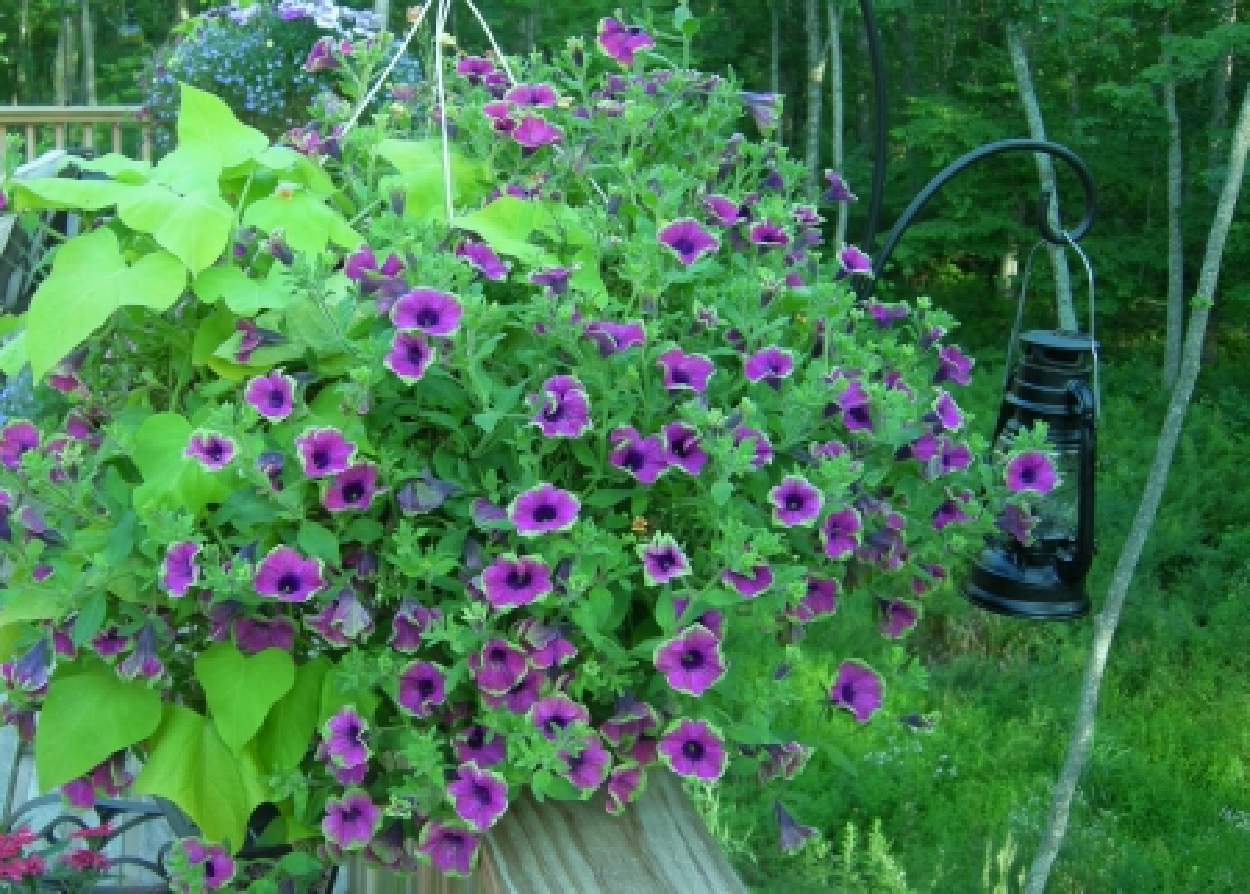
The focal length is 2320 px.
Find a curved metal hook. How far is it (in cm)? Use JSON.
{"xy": [998, 151], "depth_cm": 202.1}
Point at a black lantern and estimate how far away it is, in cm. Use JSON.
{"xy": [1062, 506], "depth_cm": 206.2}
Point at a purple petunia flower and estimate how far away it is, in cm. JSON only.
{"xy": [690, 659], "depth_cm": 154.4}
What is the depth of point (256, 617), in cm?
158.2
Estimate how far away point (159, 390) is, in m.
1.75
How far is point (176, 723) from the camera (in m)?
1.62
